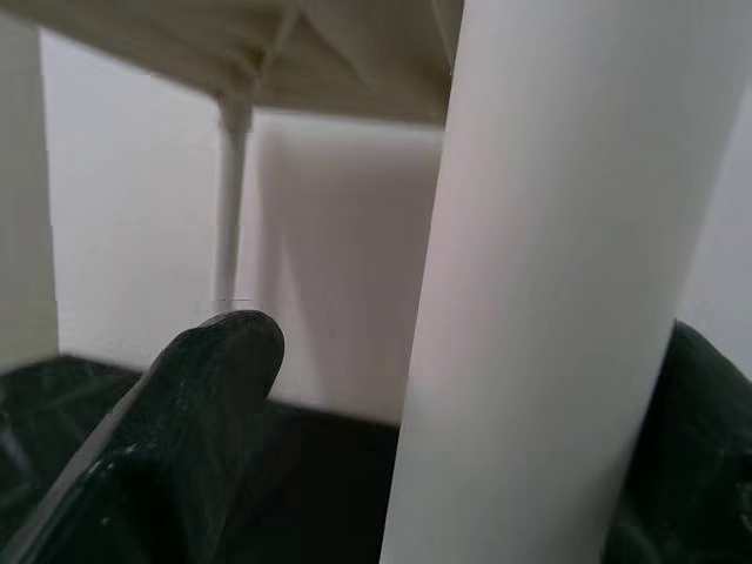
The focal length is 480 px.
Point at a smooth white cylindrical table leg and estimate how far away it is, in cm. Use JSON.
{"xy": [593, 108], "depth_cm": 5.9}
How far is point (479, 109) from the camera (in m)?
0.068
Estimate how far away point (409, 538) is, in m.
0.085
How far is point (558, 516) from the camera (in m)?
0.069
